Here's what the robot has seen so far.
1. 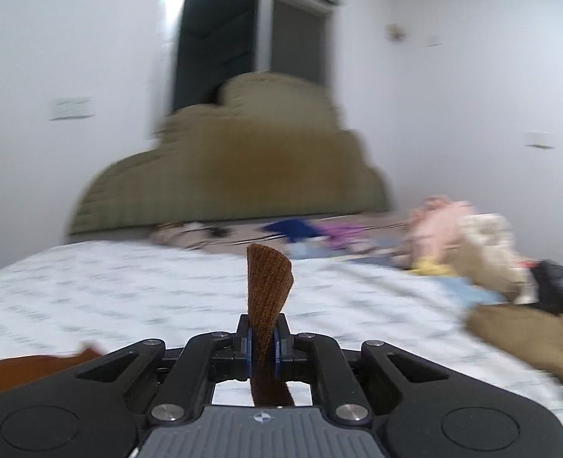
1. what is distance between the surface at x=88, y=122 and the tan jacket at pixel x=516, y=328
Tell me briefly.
Close to 1484 millimeters.
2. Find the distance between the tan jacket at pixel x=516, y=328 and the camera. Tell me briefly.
Close to 371 millimeters.
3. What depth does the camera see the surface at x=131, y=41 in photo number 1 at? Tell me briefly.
Looks like 1094 millimeters.
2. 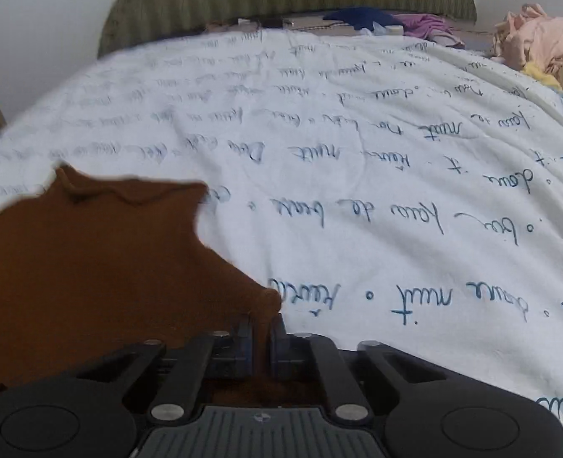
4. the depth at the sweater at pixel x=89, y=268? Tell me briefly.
I'd say 177 millimeters.
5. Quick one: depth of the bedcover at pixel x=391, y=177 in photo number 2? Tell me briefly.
224 millimeters or so.
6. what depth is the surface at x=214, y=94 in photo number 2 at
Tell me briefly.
About 350 millimeters from the camera.
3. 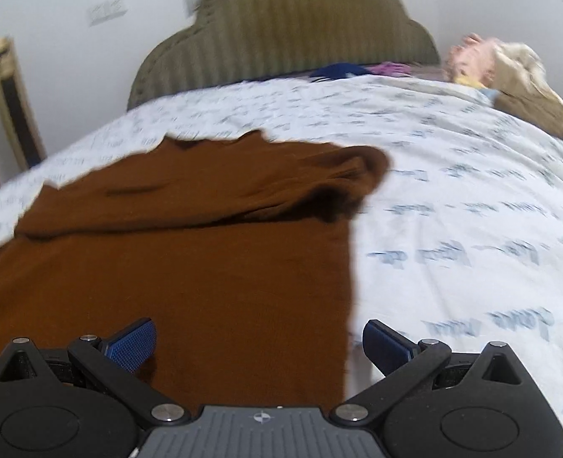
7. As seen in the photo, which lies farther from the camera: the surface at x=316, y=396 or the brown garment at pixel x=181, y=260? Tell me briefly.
the brown garment at pixel x=181, y=260
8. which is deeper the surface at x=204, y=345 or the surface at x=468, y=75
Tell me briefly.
That would be the surface at x=468, y=75.
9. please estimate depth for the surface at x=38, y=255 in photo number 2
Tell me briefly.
I'd estimate 187 millimeters.
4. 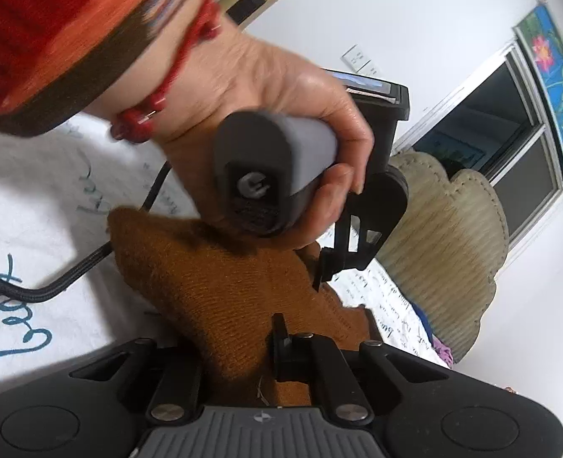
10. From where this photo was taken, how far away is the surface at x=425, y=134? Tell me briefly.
Close to 1353 millimeters.
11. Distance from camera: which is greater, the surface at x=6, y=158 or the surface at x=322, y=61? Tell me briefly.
Probably the surface at x=322, y=61.
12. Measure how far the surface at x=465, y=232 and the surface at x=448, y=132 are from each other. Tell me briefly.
Somewhere around 536 millimeters.
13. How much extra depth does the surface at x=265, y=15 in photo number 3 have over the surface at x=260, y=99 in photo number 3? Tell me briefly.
By about 596 millimeters.
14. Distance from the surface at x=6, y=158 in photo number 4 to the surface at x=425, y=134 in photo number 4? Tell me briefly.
My estimate is 1556 millimeters.
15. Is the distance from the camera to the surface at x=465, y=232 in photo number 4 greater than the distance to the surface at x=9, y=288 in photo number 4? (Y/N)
Y
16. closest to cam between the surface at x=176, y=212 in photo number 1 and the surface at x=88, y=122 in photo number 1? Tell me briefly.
Looks like the surface at x=88, y=122 in photo number 1.
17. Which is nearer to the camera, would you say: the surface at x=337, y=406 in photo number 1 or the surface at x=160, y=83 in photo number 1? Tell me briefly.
The surface at x=337, y=406 in photo number 1 is closer to the camera.
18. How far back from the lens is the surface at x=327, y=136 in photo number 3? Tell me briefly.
Its depth is about 424 millimeters.
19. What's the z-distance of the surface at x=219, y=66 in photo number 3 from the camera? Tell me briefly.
Around 1301 millimeters.
